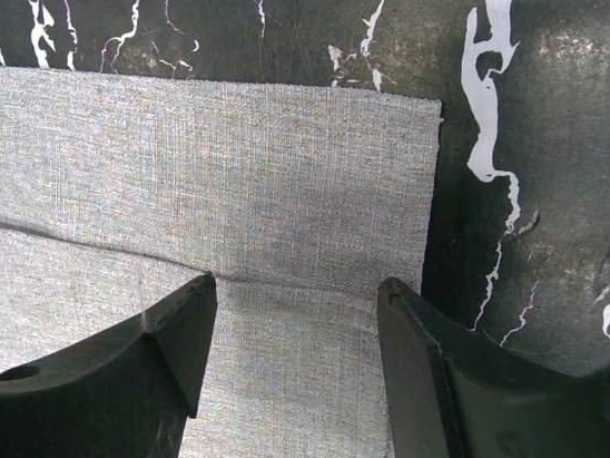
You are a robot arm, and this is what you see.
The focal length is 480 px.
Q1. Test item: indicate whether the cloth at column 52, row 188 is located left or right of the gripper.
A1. left

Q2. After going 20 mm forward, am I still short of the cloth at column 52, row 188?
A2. Yep

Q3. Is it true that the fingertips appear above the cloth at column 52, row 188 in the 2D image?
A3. Nope

